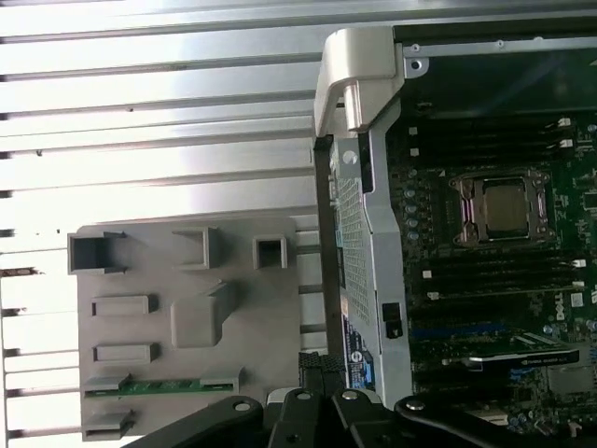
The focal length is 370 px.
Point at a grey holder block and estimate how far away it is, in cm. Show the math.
Position in the image: (198, 316)
Opposite edges: (203, 293), (203, 346)
Size in pixels = 346 - 293 = 53 px
Physical size: about 3.2 cm
Depth = focal length * physical size / size in pixels = 370 * 3.2 / 53 = 22.3 cm
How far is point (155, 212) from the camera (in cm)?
37.2
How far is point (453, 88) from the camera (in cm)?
28.4
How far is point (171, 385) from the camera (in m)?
0.35
